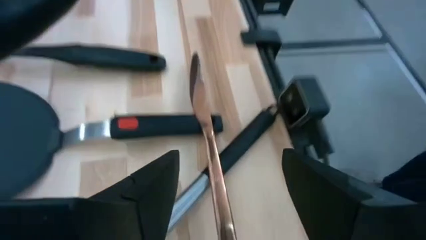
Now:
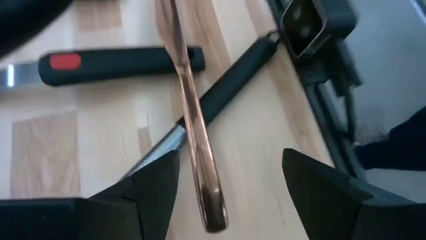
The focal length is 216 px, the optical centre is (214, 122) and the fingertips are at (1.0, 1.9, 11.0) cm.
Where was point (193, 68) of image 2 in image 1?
[214, 129]
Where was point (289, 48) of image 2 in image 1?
[285, 119]
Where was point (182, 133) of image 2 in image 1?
[206, 179]
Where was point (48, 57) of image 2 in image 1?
[116, 120]
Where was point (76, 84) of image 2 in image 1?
[132, 139]
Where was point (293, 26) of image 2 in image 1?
[287, 105]
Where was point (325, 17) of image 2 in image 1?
[307, 105]
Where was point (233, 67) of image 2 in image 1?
[243, 131]
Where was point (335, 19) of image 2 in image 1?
[315, 107]
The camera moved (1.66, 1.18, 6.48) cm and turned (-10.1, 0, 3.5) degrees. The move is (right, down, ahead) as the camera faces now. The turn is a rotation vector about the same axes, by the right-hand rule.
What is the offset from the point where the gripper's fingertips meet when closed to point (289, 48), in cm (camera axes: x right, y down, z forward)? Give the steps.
Match in image 1: (285, 119)
Lens distortion: small
Without the rotation = (285, 119) rotated by (10.1, 0, -3.5) degrees = (285, 76)
Shift in y = 76 - 48 = 28 px
Pixels from centre = 76 - 122 = -46 px
Depth = (focal length × move down - pixels from centre × move ahead) / shift = (216 × 1.18 - (-46) × 6.48) / 28 = (254.88 - (-298.08)) / 28 = 552.96 / 28 = 19.7 cm
Right of the camera = (x - centre x) × depth / focal length = (289 - 214) × 19.7 / 216 = 6.8 cm
Down from the camera = (y - centre y) × depth / focal length = (48 - 122) × 19.7 / 216 = -6.7 cm
Offset = (right, down, depth) - fingertips = (6.8, -6.7, 19.7) - (1.0, 1.9, 11.0) = (5.8, -8.6, 8.7) cm
Would the fingertips close on that exact spot? no
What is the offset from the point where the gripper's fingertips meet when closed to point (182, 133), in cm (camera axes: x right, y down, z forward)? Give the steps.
Match in image 1: (206, 179)
Lens distortion: small
Without the rotation = (206, 179) rotated by (10.1, 0, -3.5) degrees = (208, 140)
Shift in x = 208 - 182 = 26 px
Pixels from centre = 208 - 214 = -6 px
Depth = (focal length × move right - pixels from centre × move ahead) / shift = (216 × 1.66 - (-6) × 6.48) / 26 = (358.56 - (-38.88)) / 26 = 397.44 / 26 = 15.3 cm
Right of the camera = (x - centre x) × depth / focal length = (182 - 214) × 15.3 / 216 = -2.3 cm
Down from the camera = (y - centre y) × depth / focal length = (133 - 122) × 15.3 / 216 = 0.8 cm
Offset = (right, down, depth) - fingertips = (-2.3, 0.8, 15.3) - (1.0, 1.9, 11.0) = (-3.3, -1.1, 4.3) cm
Would the fingertips close on that exact spot? no
